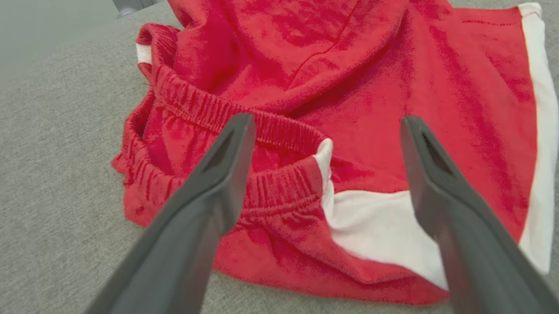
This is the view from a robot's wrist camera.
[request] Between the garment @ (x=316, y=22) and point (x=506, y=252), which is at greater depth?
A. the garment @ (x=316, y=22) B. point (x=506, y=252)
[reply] A
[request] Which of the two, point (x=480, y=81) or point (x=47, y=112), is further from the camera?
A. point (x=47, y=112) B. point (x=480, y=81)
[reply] A
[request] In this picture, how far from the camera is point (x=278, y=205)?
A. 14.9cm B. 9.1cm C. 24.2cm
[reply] A
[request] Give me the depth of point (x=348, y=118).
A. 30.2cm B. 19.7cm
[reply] B
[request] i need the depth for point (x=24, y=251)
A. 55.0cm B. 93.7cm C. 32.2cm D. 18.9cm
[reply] D
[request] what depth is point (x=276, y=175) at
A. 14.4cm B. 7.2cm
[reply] A
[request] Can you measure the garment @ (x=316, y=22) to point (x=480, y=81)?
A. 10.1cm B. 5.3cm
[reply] A
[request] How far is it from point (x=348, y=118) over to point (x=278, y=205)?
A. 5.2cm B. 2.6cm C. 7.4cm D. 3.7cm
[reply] C
